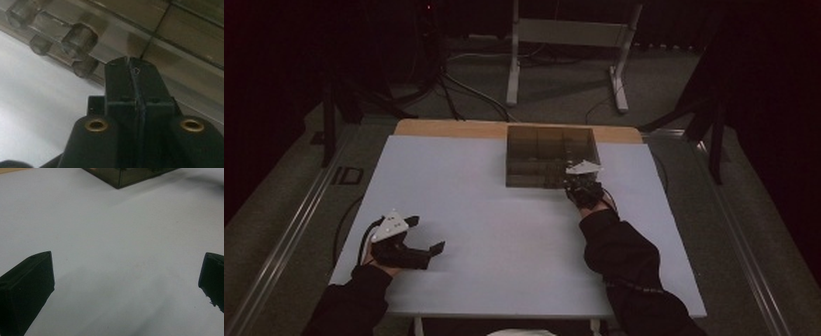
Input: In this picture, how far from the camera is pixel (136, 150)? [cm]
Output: 8.0 cm
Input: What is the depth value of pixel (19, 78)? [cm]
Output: 14.8 cm
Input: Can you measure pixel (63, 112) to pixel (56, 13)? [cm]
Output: 5.9 cm
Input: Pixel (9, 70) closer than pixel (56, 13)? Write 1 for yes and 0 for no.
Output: 0
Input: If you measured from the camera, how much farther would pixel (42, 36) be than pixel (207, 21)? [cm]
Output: 3.3 cm
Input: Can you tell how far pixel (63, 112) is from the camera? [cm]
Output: 14.4 cm
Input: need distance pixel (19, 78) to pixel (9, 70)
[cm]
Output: 0.8 cm
